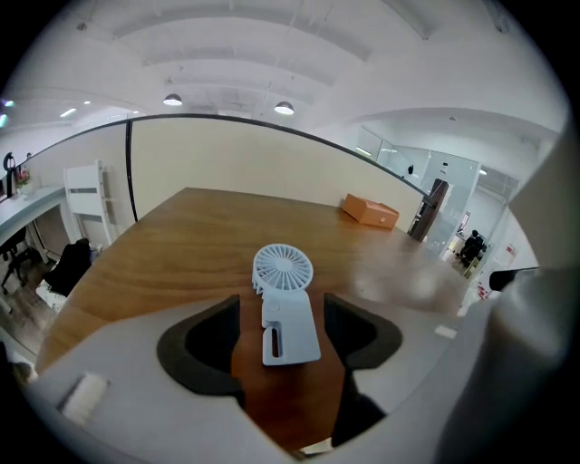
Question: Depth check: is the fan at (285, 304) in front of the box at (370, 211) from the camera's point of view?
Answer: yep

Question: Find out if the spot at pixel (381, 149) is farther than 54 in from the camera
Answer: yep

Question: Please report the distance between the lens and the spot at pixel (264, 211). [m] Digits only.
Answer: 0.385

